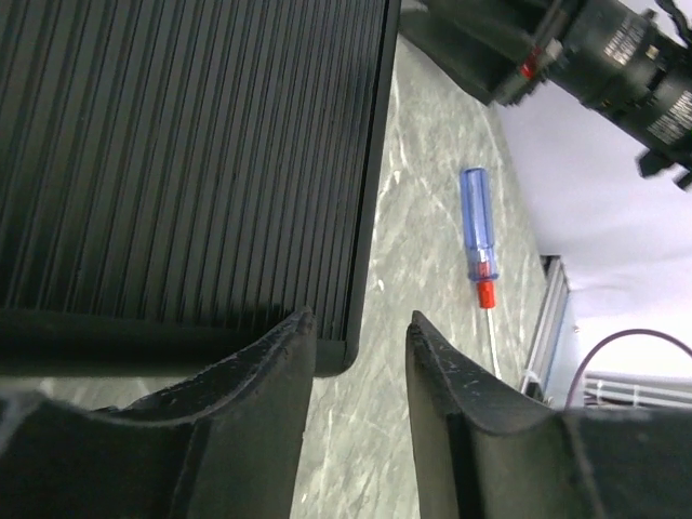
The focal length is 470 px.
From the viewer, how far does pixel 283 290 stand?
0.477ft

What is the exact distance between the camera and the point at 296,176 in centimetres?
15.2

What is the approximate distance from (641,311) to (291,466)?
663 mm

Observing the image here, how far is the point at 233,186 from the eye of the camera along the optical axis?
132 mm

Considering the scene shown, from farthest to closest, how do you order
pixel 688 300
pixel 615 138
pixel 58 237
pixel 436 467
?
pixel 688 300, pixel 615 138, pixel 58 237, pixel 436 467

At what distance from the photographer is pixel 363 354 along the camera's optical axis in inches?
11.23

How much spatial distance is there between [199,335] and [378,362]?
0.19m

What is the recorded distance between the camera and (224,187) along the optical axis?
0.13m

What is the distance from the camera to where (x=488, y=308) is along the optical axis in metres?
0.40

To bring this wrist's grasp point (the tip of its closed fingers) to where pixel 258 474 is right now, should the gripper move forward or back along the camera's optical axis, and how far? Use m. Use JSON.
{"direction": "back", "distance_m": 0.067}

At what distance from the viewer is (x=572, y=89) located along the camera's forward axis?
27.4cm

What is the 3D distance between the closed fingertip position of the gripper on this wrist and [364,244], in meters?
0.04

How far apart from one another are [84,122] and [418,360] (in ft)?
0.29

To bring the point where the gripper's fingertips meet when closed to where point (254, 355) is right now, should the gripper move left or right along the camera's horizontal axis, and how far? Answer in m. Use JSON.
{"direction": "left", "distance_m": 0.024}

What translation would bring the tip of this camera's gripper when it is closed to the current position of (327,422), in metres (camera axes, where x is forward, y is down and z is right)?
(0.110, 0.072, -0.014)

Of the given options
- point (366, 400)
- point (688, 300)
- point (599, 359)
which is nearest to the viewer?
point (366, 400)

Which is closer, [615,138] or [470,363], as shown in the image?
[470,363]

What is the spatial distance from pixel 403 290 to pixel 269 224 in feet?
0.63

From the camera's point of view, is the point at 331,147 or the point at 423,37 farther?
the point at 423,37

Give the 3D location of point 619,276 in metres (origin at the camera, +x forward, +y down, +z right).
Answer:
(0.599, 0.022, 0.365)

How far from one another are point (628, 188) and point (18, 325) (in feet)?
1.86

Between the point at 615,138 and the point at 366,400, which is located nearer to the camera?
the point at 366,400

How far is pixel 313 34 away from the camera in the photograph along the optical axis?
0.519 ft

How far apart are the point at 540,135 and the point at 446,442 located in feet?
1.70

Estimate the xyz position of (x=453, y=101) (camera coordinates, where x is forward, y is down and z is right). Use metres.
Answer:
(0.379, -0.130, 0.089)

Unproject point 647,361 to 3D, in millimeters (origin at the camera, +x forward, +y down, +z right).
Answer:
(677, 156, 459)

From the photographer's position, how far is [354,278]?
174 mm
